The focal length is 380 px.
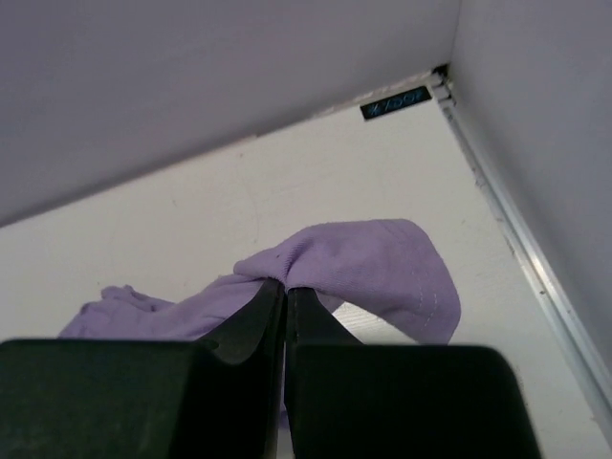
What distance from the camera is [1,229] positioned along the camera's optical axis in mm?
677

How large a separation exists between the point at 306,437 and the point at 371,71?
62.6 cm

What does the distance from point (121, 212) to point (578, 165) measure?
0.646 metres

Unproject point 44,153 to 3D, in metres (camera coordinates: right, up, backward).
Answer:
(-0.397, 0.124, -0.561)

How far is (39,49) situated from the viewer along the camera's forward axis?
425mm

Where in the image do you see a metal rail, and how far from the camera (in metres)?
(520, 249), 0.480 metres

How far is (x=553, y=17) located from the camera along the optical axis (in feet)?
1.172

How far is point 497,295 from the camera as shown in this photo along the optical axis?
1.506 feet

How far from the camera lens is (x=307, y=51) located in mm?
522

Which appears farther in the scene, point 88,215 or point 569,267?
point 88,215

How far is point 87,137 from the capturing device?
0.555 meters

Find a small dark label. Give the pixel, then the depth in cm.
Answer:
(394, 101), 59.7 cm

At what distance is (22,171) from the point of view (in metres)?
0.581

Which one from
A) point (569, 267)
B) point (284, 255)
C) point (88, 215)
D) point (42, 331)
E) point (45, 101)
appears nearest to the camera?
point (284, 255)

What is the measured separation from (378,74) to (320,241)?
52.8 centimetres

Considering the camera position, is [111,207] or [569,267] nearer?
[569,267]

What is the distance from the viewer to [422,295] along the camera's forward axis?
6.29 inches

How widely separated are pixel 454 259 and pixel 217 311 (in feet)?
1.285

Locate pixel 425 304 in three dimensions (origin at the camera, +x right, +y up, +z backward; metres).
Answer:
(0.051, -0.030, -0.160)
